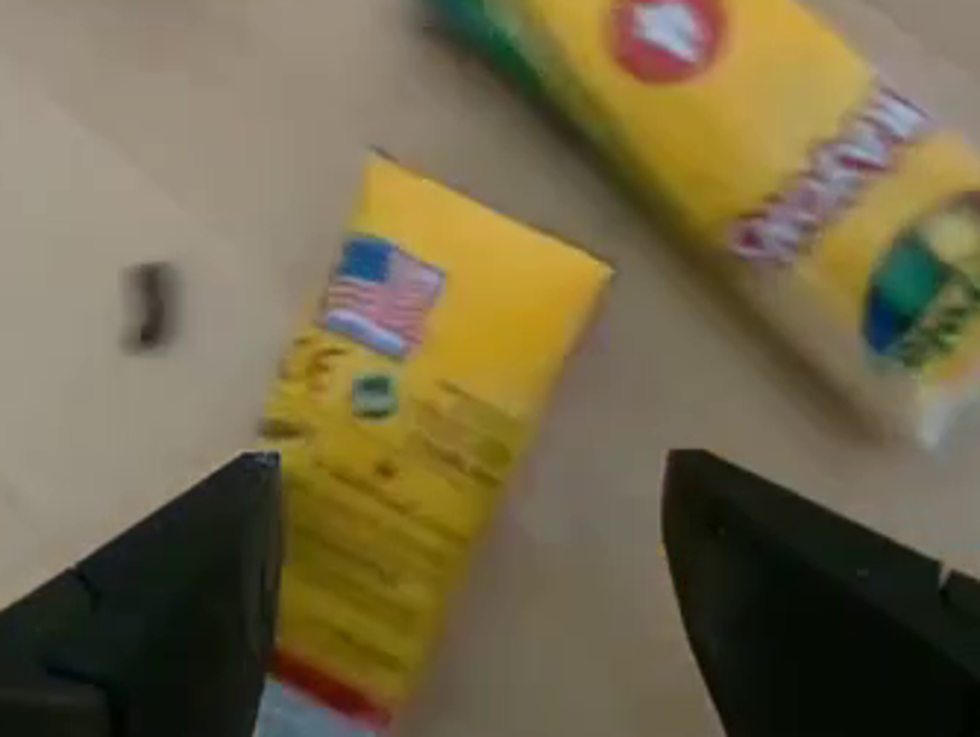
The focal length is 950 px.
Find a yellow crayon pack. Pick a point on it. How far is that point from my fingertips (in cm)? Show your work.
Where the fingertips would meet: pixel (472, 484), depth ≈ 10.9 cm
Yellow crayon pack: pixel (893, 256), depth ≈ 11.3 cm
Ahead = object depth − fingertip depth = 11.3 − 10.9 = 0.4 cm
Right of the fingertips ≈ 5.1 cm
Down from the fingertips ≈ -2.6 cm
Total distance = √(ahead² + right² + down²) = √(0.4² + 5.1² + (-2.6)²) = 5.7 cm
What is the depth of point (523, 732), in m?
0.12
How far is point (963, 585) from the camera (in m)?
0.07
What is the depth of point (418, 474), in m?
0.11
